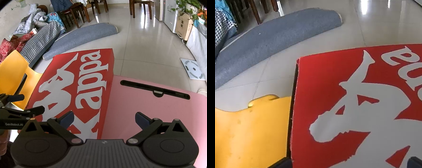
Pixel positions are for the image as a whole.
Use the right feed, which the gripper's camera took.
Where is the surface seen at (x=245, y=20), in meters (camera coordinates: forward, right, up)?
(1.874, -0.875, 0.773)

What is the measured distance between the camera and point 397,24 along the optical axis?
3.900 feet

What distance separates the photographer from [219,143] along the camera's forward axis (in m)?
0.374

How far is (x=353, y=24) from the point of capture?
4.074ft

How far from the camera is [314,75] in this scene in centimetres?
28.4

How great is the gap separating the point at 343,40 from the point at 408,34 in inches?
17.69

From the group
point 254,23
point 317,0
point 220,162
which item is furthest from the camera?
point 317,0

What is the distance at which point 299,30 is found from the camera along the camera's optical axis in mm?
1113

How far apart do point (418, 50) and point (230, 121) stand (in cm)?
45.4

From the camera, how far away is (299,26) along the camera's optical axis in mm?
1122

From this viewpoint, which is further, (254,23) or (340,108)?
(254,23)

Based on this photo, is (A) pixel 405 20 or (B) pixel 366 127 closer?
(B) pixel 366 127

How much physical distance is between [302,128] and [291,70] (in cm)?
75.2

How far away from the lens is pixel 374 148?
0.171 meters

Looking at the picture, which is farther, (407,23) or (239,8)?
(239,8)

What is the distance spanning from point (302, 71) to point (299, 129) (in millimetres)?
116

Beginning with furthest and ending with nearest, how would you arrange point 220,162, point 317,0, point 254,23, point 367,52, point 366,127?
point 317,0 > point 254,23 > point 220,162 > point 367,52 > point 366,127

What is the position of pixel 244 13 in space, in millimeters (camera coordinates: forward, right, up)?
(2099, -1011, 971)

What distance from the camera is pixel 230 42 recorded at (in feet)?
4.234

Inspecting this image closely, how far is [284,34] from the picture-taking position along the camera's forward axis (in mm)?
1093

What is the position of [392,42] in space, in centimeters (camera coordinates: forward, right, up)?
(99.6, 43.5, 26.7)

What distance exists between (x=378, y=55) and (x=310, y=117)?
0.160 meters

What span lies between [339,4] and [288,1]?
757 millimetres
